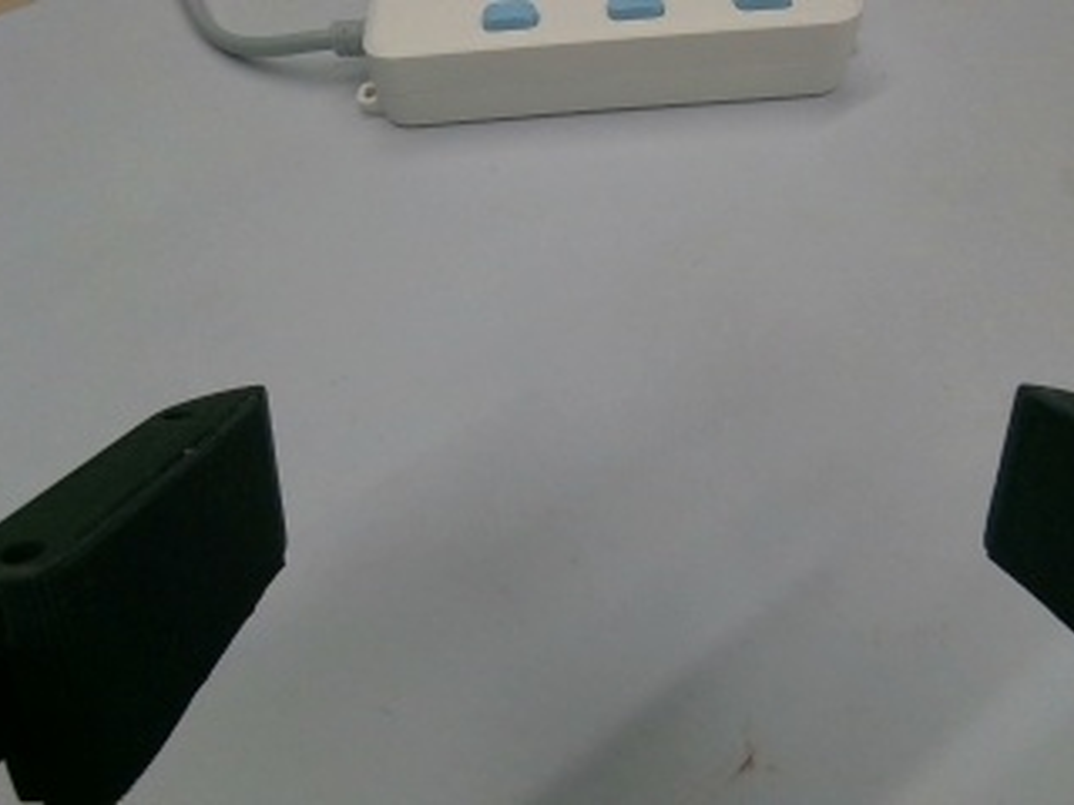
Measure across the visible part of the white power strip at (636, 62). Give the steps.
True span ≈ 16.0 cm
Edge pixels: (367, 62), (844, 62)
Apparent span = 844 − 367 = 477 px
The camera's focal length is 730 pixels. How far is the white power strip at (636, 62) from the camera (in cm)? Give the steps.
Distance from the camera = focal length × true span / apparent span = 730 × 16.0 / 477 = 24.5 cm
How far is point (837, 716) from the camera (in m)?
0.150
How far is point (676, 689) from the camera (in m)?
0.155
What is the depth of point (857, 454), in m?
0.181
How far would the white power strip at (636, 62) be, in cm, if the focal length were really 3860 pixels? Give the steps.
Distance from the camera = focal length × true span / apparent span = 3860 × 16.0 / 477 = 129.5 cm
